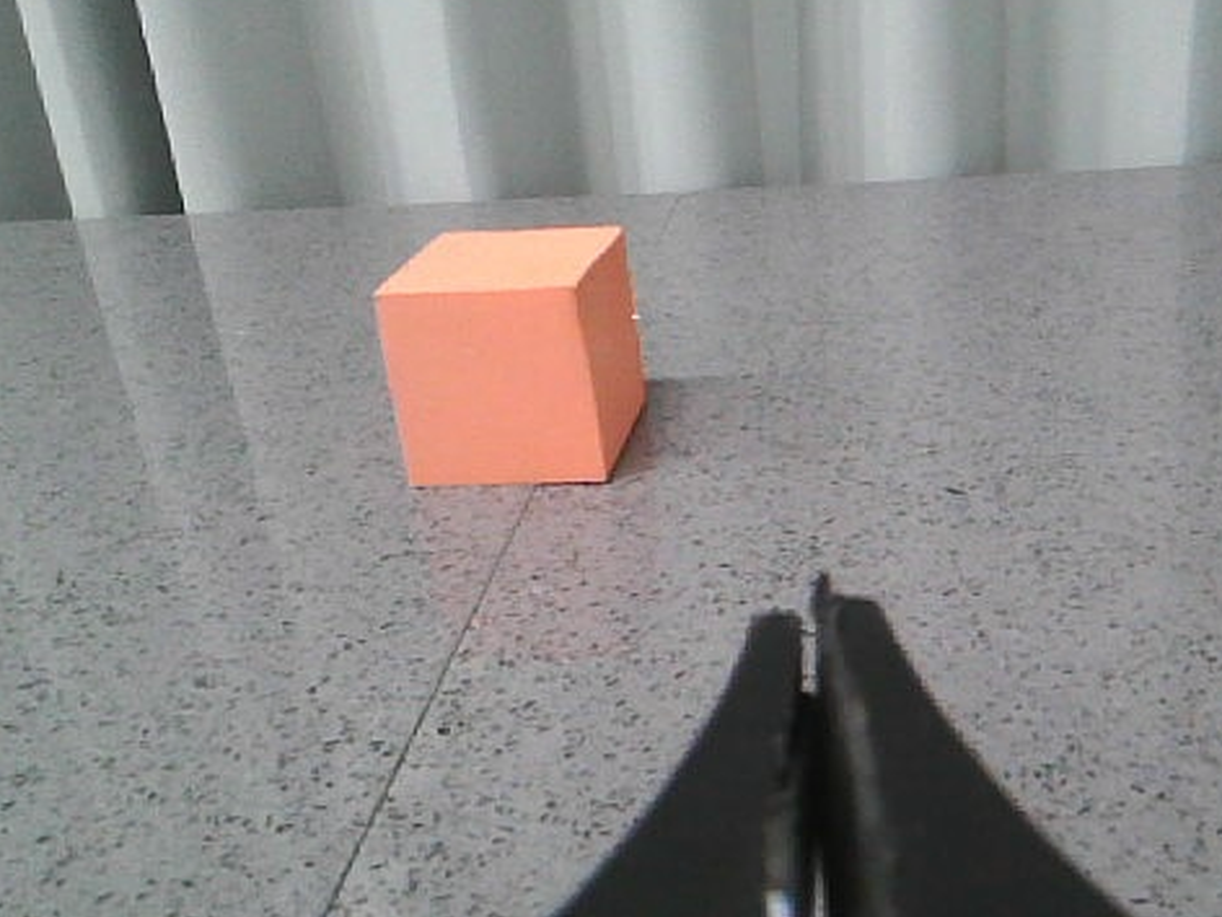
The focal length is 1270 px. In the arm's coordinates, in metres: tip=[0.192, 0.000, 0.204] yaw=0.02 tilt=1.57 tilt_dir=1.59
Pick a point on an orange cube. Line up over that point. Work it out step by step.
Orange cube: pixel (506, 358)
Where the gripper would land: below the picture
Offset right in the picture ≈ -0.091 m
Offset up in the picture ≈ 0.246 m
Picture right, in the arm's axes = (cos(yaw), sin(yaw)) = (cos(0.02), sin(0.02)) = (1.000, 0.020)
Picture up, in the arm's axes = (-sin(yaw), cos(yaw)) = (-0.020, 1.000)
Move = offset right × picture right + offset up × picture up = -0.091 × (1.000, 0.020) + 0.246 × (-0.020, 1.000) = (-0.096, 0.244) m
New position = tip + move = (0.192, 0.000) + (-0.096, 0.244) = (0.096, 0.244) m
Distance to move = √((-0.096)² + 0.244²) = 0.262 m
Lined up already (within 0.02 m)? 0.262 ≥ 0.02, so no
